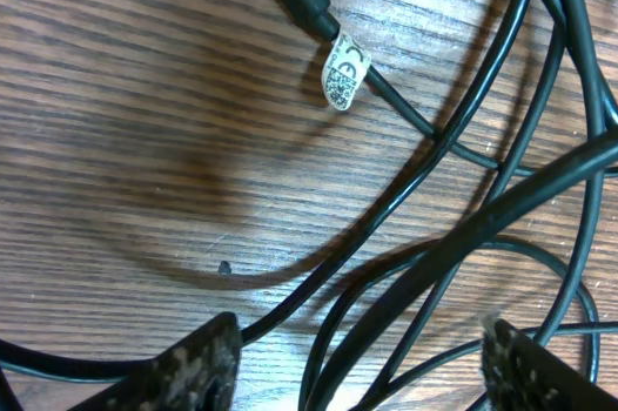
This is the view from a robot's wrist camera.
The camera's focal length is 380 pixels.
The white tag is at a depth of 0.092m.
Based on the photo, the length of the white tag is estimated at 0.016m.
